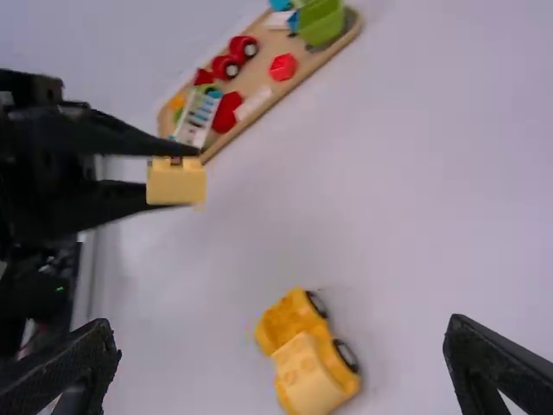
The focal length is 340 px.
1. What's the range from the camera to pixel 284,65?
A: 105 cm B: 48 cm
B
2. Need depth of pixel 378,41 from the camera.
A: 90 cm B: 43 cm C: 21 cm
B
3. the camera and pixel 408,139 less than 20 cm apart?
A: Yes B: No
B
4. Let me know the depth of pixel 469,99.
A: 131 cm B: 31 cm C: 270 cm D: 64 cm
B
